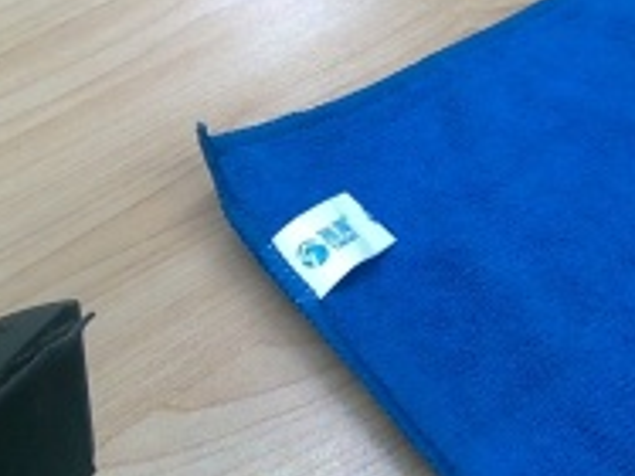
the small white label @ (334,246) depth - 19.6 cm
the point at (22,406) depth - 7.7 cm
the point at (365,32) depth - 25.8 cm
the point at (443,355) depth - 18.8 cm
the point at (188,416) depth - 17.9 cm
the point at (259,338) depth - 19.2 cm
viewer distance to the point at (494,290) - 19.9 cm
